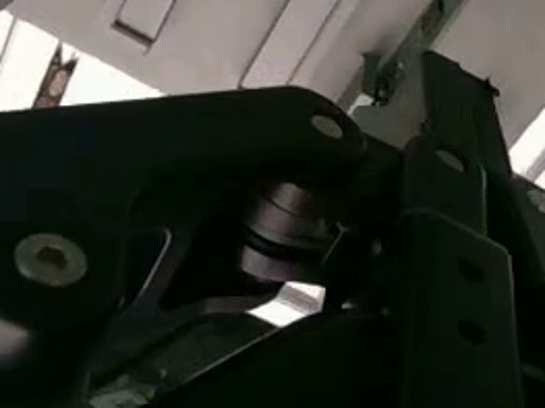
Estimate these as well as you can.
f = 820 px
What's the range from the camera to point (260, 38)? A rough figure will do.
26 centimetres
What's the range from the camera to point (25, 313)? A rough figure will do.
7 centimetres
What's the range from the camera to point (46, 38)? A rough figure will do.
29 centimetres
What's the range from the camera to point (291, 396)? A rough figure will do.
8 centimetres
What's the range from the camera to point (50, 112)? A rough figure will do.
10 centimetres
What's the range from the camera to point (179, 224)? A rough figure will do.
10 centimetres
